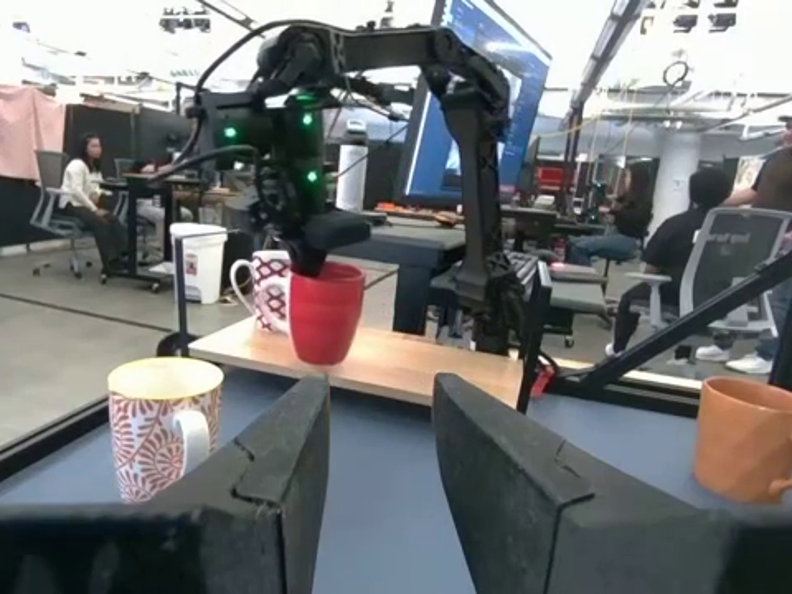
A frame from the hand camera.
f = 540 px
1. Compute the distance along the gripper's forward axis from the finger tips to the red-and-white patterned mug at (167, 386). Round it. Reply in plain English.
Something like 24 cm.
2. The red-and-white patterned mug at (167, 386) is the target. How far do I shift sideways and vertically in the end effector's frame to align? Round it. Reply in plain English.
Shift 13 cm to the left and 13 cm down.
